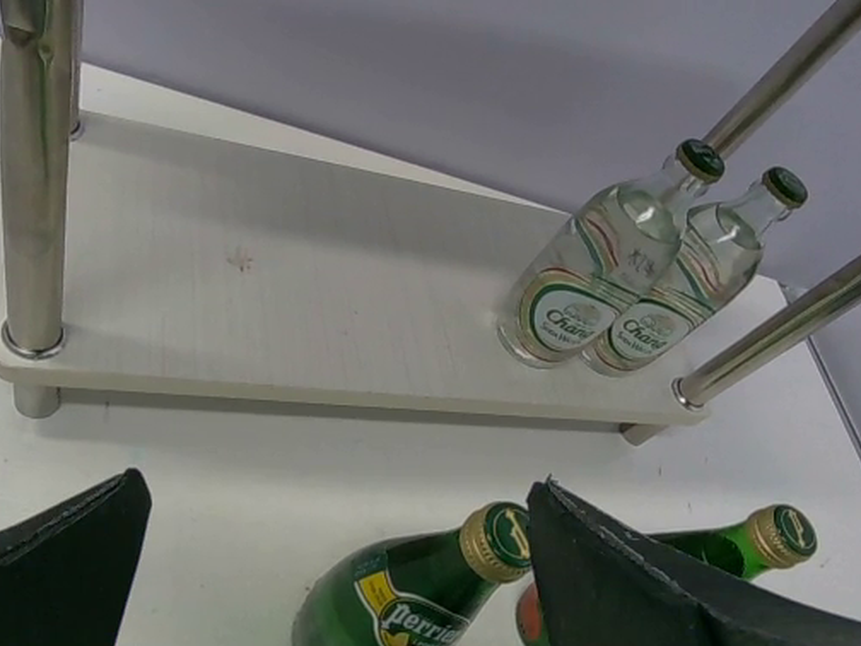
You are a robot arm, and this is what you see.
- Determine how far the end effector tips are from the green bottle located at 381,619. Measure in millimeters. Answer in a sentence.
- The gap is 155mm.
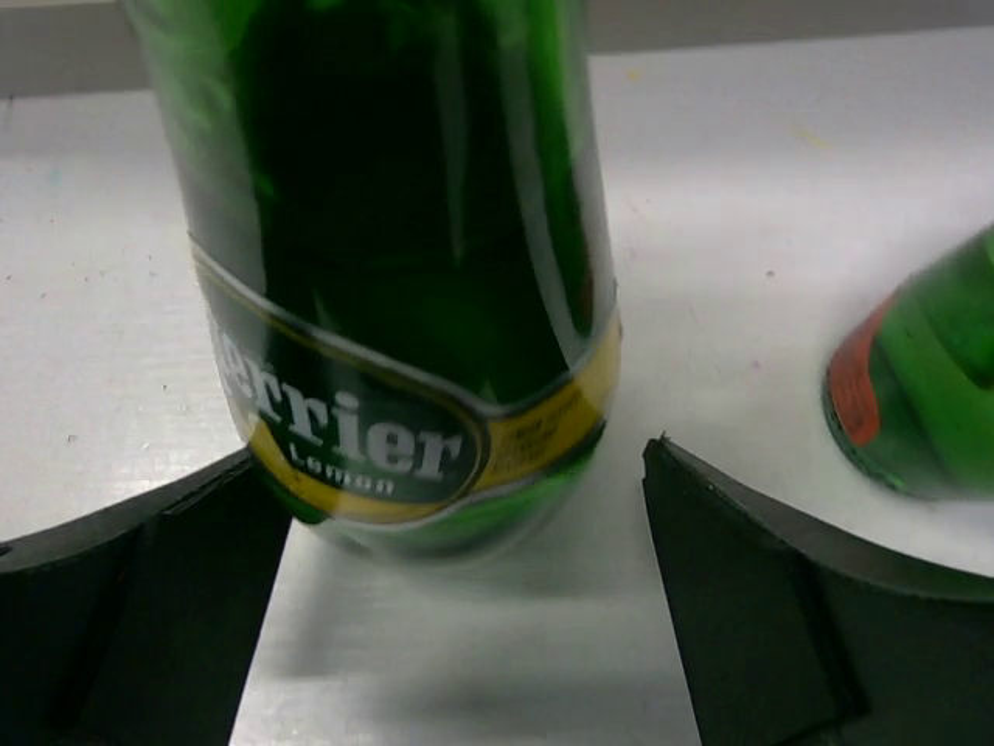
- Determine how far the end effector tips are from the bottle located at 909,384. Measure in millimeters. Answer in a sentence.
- The gap is 110mm.
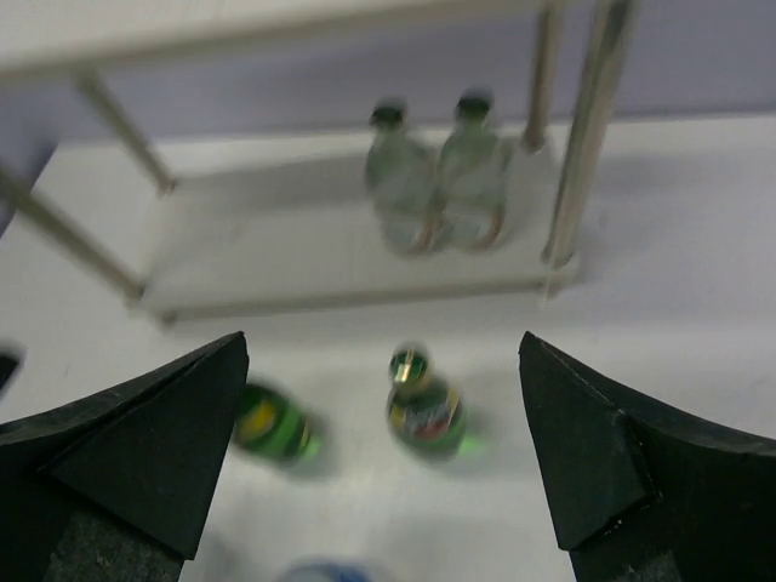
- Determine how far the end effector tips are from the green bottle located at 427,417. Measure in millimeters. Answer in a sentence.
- The gap is 217mm.
